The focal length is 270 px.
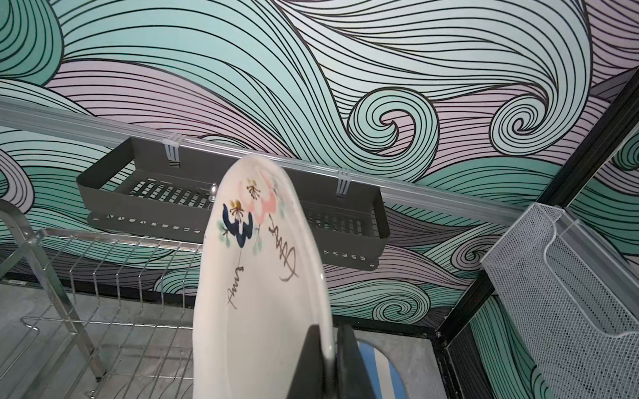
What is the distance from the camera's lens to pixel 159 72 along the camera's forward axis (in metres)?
0.396

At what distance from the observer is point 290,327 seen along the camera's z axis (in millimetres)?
125

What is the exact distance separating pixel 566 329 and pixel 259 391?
1.410 feet

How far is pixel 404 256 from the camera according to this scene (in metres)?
0.602

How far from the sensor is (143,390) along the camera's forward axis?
51.1cm

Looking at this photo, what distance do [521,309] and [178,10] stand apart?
650 mm

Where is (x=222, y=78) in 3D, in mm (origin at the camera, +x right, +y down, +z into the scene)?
(-143, -169, 397)

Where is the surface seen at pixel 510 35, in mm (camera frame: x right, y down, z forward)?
(262, -211, 347)

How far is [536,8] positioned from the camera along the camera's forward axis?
1.079ft

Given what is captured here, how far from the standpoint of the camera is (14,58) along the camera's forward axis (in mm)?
394

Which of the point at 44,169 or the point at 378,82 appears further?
the point at 44,169

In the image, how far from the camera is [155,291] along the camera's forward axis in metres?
0.666

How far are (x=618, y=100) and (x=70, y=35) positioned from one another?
79.6 centimetres

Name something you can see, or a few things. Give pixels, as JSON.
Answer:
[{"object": "white flower-painted ceramic plate", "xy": [263, 302]}]

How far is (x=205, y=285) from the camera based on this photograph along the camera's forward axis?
7.70 inches

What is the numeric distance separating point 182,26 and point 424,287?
682 millimetres

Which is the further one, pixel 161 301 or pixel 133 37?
pixel 161 301

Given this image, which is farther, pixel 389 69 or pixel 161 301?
pixel 161 301
